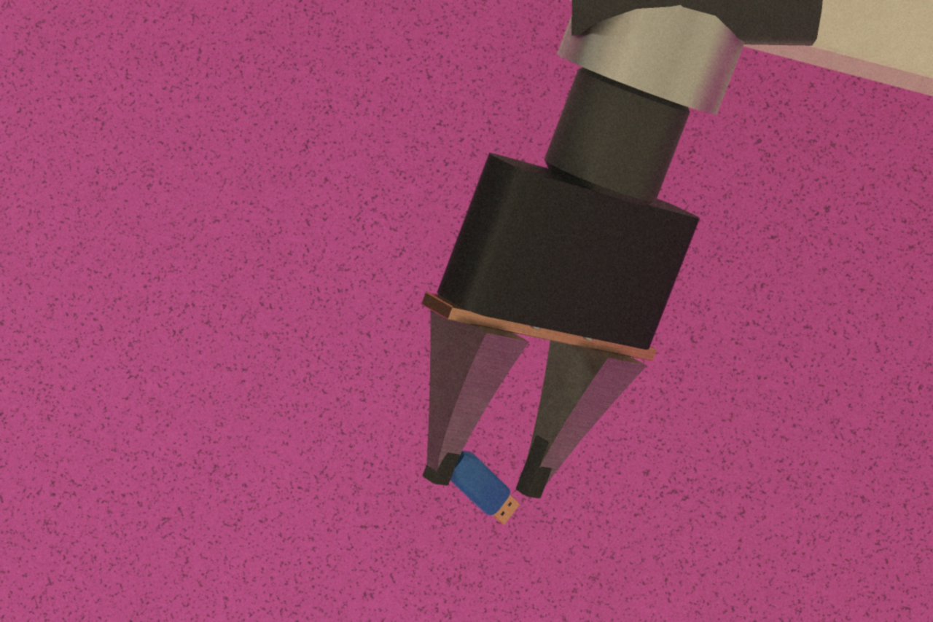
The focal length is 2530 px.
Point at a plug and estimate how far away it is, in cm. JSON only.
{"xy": [483, 487], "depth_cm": 111.7}
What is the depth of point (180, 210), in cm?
220.5
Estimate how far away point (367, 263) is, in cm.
218.7
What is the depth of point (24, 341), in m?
2.180
